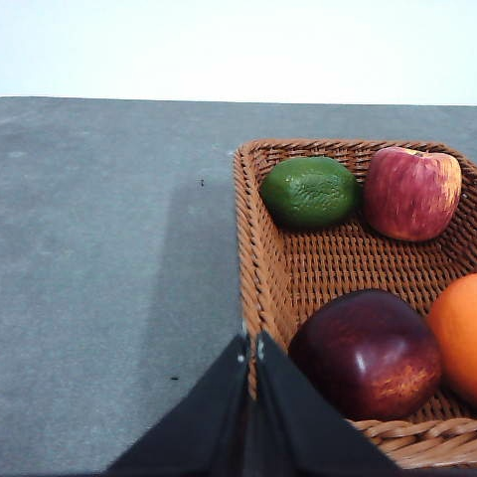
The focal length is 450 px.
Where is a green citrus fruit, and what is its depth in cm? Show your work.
Location: (310, 191)
Endpoints: (308, 157), (312, 230)
Apparent size = sqrt((312 - 308)**2 + (230 - 157)**2) = 73 px
Physical size ~ 5.8 cm
Distance from the camera = focal length * physical size / apparent size = 450 * 5.8 / 73 = 35.8 cm
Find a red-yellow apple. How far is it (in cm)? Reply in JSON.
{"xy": [412, 193], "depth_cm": 32.8}
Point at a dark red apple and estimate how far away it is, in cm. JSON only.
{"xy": [368, 352], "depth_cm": 19.1}
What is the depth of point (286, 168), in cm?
35.4
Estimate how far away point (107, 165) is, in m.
0.501
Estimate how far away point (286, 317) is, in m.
0.269
